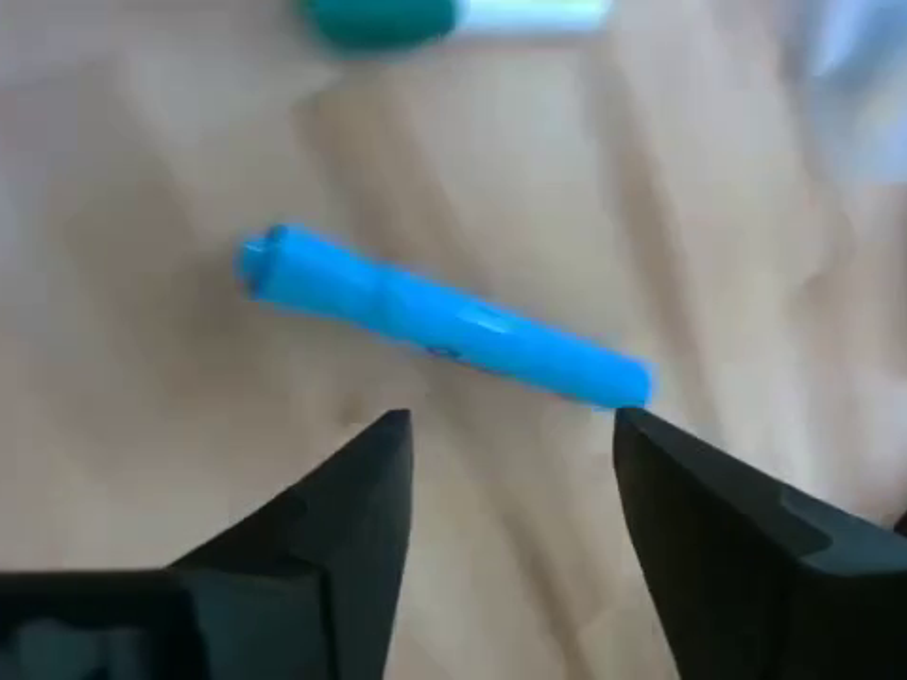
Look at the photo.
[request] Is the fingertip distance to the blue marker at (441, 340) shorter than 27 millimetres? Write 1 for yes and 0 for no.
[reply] 0
